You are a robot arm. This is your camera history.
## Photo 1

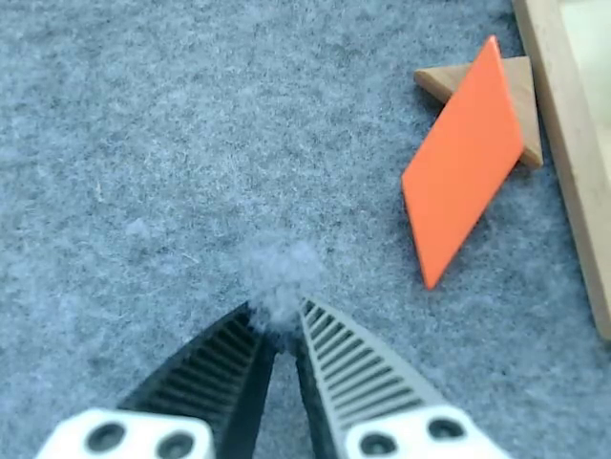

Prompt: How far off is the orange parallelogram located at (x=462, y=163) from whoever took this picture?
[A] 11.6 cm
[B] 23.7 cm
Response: A

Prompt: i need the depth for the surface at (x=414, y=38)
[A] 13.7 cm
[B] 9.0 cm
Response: A

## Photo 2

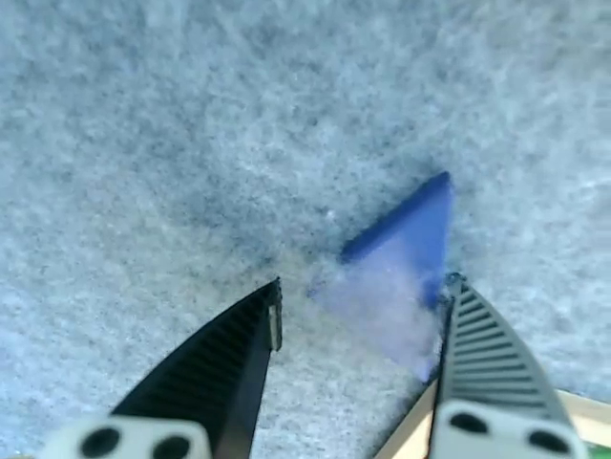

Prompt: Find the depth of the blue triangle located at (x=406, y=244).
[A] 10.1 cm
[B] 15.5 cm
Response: A

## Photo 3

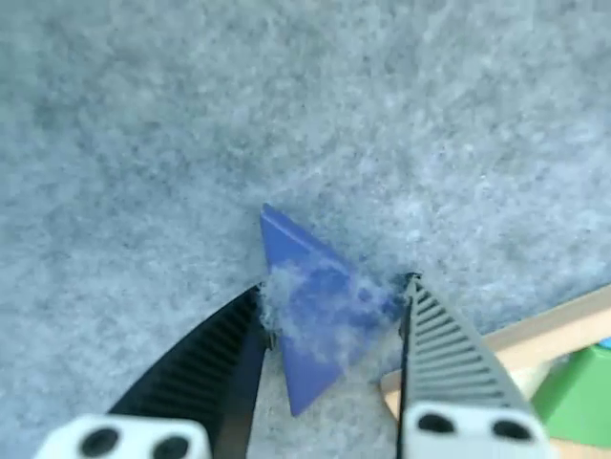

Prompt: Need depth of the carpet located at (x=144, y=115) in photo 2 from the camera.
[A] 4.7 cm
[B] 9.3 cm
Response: B

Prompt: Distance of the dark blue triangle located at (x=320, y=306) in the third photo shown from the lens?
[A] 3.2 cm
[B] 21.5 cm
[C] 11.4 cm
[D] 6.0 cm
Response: C

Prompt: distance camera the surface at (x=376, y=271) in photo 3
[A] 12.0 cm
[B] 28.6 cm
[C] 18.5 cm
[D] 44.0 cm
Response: A

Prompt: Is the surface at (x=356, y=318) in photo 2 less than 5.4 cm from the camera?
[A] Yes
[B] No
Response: B

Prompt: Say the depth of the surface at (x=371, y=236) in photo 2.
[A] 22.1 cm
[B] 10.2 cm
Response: B

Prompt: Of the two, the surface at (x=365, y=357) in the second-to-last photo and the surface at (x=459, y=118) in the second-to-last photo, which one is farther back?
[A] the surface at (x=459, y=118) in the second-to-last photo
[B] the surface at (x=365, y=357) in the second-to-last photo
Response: B

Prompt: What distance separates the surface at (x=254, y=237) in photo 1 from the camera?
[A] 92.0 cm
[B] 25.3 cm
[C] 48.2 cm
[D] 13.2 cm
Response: D

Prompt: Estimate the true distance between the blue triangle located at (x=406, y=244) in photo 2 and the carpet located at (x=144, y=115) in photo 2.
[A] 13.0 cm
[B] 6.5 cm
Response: B

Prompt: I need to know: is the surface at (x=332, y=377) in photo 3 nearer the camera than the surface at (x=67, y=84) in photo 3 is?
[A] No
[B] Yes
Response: A

